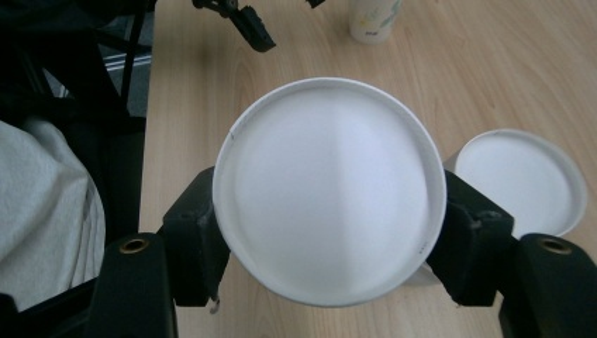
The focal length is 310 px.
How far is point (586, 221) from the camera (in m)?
0.29
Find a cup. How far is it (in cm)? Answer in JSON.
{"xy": [372, 13], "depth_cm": 34.6}
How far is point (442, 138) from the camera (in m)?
0.34
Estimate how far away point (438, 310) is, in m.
0.27
